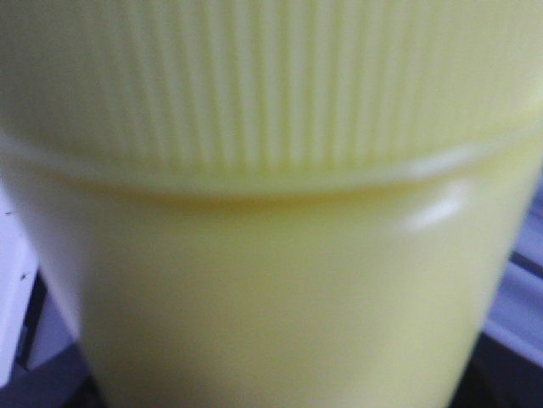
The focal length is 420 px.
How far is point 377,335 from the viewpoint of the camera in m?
0.050

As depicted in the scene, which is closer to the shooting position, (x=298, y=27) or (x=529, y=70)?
(x=298, y=27)

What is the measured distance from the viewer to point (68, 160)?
2.07 inches

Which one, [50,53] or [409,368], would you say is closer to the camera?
[50,53]

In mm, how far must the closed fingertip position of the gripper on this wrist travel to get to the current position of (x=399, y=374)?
50

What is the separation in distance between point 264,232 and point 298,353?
14mm

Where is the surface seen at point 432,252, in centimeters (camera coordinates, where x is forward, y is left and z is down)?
(5.8, -2.3, 0.8)

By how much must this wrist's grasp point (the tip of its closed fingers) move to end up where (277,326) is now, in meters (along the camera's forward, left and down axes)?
(-0.071, 0.002, -0.017)

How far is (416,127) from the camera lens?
0.198 ft

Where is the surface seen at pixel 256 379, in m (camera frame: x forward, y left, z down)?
(0.045, 0.001, 0.020)

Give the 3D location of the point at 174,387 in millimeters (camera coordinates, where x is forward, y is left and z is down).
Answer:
(67, 15, 31)

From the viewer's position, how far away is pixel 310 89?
0.163 feet

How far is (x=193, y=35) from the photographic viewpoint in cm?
4.5

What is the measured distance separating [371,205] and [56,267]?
41 millimetres

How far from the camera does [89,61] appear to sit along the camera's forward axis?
0.151 feet

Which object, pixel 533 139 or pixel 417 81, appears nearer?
pixel 417 81

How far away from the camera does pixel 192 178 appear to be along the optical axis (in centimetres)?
5.2

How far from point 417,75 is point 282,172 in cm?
2.2

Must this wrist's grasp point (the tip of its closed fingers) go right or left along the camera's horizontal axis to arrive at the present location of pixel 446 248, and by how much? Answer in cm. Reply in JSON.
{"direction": "right", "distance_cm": 2.3}

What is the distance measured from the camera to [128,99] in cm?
4.8

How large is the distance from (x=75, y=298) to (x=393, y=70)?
1.88 inches

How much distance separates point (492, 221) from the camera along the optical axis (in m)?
0.077

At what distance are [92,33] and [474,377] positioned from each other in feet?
0.218

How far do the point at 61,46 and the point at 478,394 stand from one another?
2.80 inches
